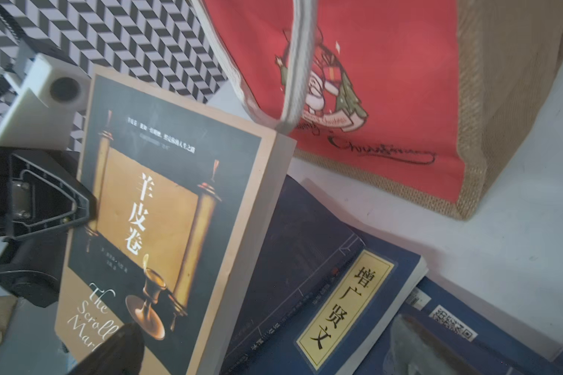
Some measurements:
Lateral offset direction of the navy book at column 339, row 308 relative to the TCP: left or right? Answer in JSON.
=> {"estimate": "right"}
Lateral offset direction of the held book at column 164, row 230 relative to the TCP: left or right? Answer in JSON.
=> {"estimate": "left"}
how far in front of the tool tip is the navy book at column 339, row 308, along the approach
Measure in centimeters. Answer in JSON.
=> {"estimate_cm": 7.3}
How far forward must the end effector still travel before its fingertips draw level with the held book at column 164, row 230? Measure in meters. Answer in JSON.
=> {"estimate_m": 0.062}
